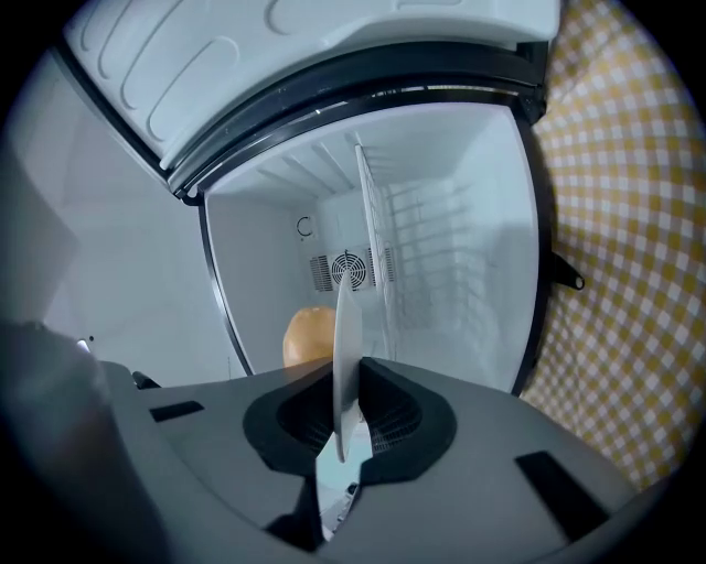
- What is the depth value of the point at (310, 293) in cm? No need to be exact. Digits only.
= 42
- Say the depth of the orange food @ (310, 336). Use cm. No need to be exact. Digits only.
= 12
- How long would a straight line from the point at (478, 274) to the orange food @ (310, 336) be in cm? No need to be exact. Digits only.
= 29
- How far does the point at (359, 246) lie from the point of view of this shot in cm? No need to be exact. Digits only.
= 37
